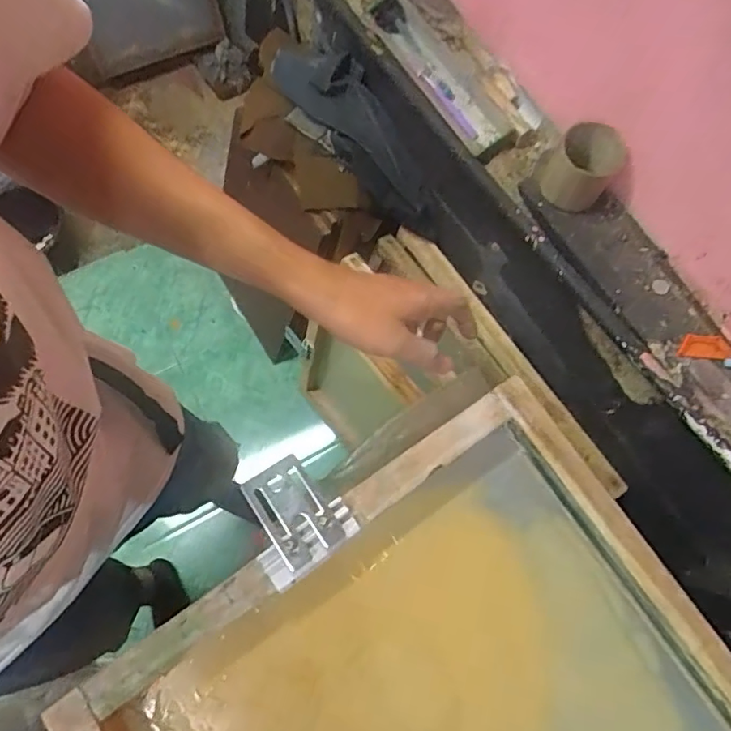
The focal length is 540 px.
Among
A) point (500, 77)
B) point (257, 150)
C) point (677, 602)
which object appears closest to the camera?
point (677, 602)

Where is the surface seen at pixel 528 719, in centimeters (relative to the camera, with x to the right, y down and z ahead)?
(13.7, 29.7, 45.3)

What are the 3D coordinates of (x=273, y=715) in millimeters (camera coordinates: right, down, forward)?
(-74, 282, 435)

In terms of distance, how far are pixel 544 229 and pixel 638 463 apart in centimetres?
40.4

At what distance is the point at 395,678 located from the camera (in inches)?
17.59

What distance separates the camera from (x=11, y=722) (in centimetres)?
73.7

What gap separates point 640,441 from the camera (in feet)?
2.785

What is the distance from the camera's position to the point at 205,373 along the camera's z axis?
1513 millimetres

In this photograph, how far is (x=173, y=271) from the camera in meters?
1.626

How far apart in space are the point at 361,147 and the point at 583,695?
91.0 centimetres

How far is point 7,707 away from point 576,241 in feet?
3.374

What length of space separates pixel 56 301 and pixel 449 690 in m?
0.431

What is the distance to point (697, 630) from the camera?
443 millimetres

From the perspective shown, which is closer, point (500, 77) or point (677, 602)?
point (677, 602)

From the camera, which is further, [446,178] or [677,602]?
[446,178]

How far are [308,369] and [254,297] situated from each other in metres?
0.286

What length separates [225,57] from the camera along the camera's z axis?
2.051m

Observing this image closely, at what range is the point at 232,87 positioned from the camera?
2124 mm

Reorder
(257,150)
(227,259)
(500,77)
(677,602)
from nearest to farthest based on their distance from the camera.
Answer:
(227,259) < (677,602) < (500,77) < (257,150)

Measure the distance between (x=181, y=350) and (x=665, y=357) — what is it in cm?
123.3

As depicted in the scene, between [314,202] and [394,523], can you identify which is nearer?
[394,523]

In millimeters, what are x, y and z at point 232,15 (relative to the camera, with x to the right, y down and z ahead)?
(-507, -1330, 2053)

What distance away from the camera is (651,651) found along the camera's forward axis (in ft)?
1.534
